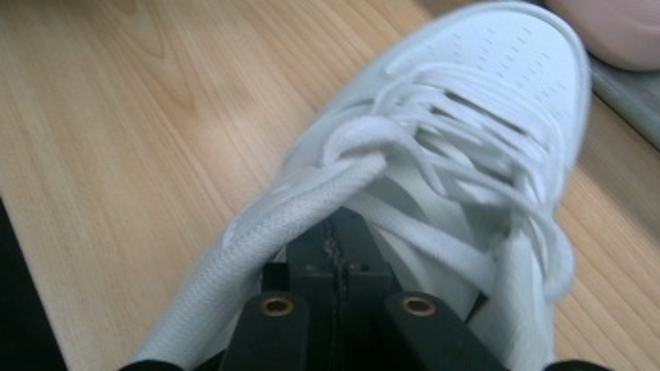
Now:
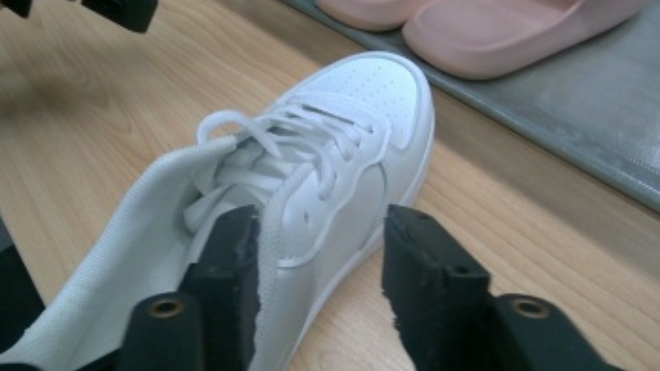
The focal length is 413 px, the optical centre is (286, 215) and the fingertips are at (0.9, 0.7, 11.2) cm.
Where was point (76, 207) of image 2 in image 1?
[84, 156]
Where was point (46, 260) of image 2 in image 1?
[41, 225]
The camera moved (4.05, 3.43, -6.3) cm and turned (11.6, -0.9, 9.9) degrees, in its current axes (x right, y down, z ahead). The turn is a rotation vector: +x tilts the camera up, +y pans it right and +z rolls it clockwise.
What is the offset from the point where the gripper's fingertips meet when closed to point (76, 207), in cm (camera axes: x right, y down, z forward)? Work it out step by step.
In image 1: (84, 156)
Lens distortion: small
Corrected for the turn = (84, 156) rotated by (-11.6, 0.9, -9.9) degrees = (92, 275)
Disparity in y = 275 - 207 = 68 px
Pixels from centre = 275 - 215 = 60 px
Depth = (focal length * move down - pixels from centre * move ahead) / disparity = (413 * 3.43 - 60 * (-6.3)) / 68 = (1416.59 - (-378)) / 68 = 1794.59 / 68 = 26.4 cm
Right of the camera = (x - centre x) * depth / focal length = (76 - 286) * 26.4 / 413 = -13.4 cm
Down from the camera = (y - centre y) * depth / focal length = (207 - 215) * 26.4 / 413 = -0.5 cm
From the fingertips = (right, down, depth) - fingertips = (-13.4, -0.5, 26.4) - (0.9, 0.7, 11.2) = (-14.3, -1.2, 15.2) cm
Between the fingers? no
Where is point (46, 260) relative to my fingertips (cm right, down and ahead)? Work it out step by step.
In image 1: (41, 225)
Lens distortion: small
Corrected for the turn = (41, 225) rotated by (-11.6, 0.9, -9.9) degrees = (54, 353)
Disparity in y = 353 - 260 = 93 px
Pixels from centre = 353 - 215 = 138 px
Depth = (focal length * move down - pixels from centre * move ahead) / disparity = (413 * 3.43 - 138 * (-6.3)) / 93 = (1416.59 - (-869.4)) / 93 = 2285.99 / 93 = 24.6 cm
Right of the camera ≈ -14.5 cm
Down from the camera ≈ 2.7 cm
From the fingertips = (right, down, depth) - fingertips = (-14.5, 2.7, 24.6) - (0.9, 0.7, 11.2) = (-15.4, 2.0, 13.4) cm
Between the fingers? no
